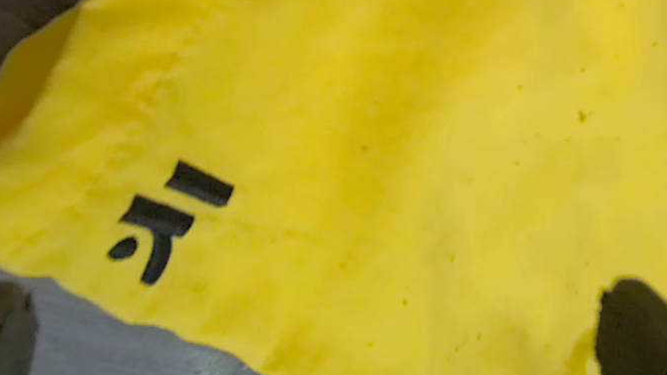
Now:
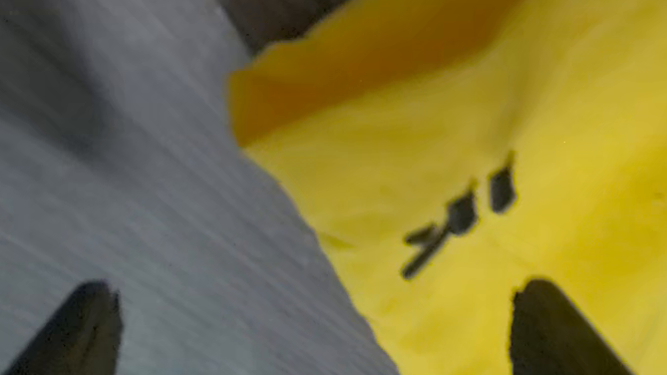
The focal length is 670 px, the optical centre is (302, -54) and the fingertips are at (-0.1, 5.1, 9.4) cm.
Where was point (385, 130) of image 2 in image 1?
out of view
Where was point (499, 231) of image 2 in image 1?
[243, 218]
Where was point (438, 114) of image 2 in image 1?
[25, 170]
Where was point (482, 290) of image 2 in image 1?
[272, 268]
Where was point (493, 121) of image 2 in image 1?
[105, 151]
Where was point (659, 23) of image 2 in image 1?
[257, 27]
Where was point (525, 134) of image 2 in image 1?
[187, 143]
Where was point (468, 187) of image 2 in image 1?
[135, 202]
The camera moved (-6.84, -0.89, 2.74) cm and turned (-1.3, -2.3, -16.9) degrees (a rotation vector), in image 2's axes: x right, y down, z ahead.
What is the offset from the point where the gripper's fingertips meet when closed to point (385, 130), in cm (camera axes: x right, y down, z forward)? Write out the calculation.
Match in image 1: out of view, so can't triangulate
Depth by eye ≈ 9.5 cm
Right of the camera = (x - centre x) · depth / focal length = (385 - 302) · 9.5 / 670 = 1.2 cm
Down from the camera = (y - centre y) · depth / focal length = (130 - (-54)) · 9.5 / 670 = 2.6 cm
Offset = (right, down, depth) - fingertips = (1.2, 2.6, 9.5) - (-0.1, 5.1, 9.4) = (1.3, -2.5, 0.1) cm
Would the fingertips close on that exact spot? no
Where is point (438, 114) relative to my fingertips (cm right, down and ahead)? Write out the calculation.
Match in image 1: (25, 170)
Lens distortion: small
Without the rotation = (25, 170) rotated by (1.3, 2.3, 16.9) degrees = (8, 66)
Shift in x = 8 - 438 = -430 px
Pixels from centre = 8 - 302 = -294 px
Depth = (focal length · move right - pixels from centre · move ahead) / shift = (670 · (-6.84) - (-294) · 2.74) / (-430) = (-4582.8 - (-805.56)) / (-430) = -3777.24 / (-430) = 8.8 cm
Right of the camera = (x - centre x) · depth / focal length = (438 - 302) · 8.8 / 670 = 1.8 cm
Down from the camera = (y - centre y) · depth / focal length = (114 - (-54)) · 8.8 / 670 = 2.2 cm
Offset = (right, down, depth) - fingertips = (1.8, 2.2, 8.8) - (-0.1, 5.1, 9.4) = (1.9, -2.9, -0.6) cm
Would the fingertips close on that exact spot? no
